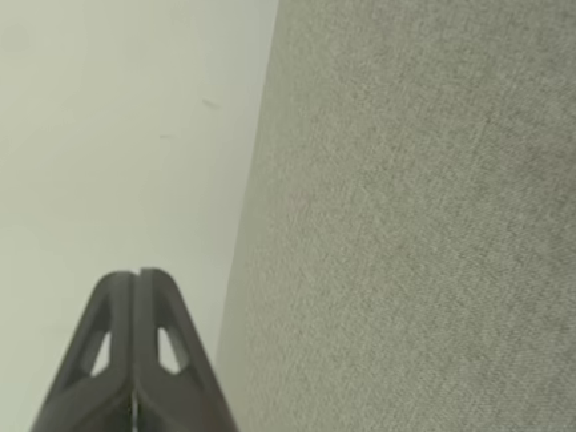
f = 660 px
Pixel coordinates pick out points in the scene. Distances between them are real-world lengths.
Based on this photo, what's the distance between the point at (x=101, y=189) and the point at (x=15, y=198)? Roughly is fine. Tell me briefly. 0.08m
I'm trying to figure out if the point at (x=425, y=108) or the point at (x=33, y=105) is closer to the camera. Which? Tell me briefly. It looks like the point at (x=425, y=108) is nearer.
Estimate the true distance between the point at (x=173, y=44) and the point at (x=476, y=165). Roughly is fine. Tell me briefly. ~0.43m
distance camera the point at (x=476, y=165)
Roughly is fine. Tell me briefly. Roughly 0.21m.
